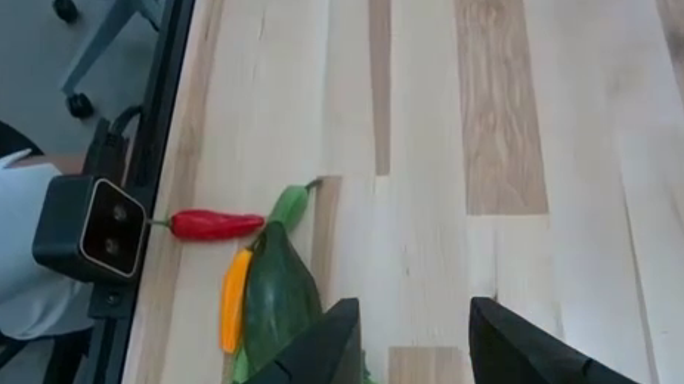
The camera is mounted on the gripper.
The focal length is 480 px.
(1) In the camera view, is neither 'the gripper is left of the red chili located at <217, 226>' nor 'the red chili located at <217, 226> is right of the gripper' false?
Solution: No
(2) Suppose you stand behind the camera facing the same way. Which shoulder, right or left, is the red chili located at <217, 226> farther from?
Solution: Right
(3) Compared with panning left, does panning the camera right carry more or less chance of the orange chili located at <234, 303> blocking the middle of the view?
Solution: Less
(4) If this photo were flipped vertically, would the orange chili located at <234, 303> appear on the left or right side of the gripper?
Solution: Left
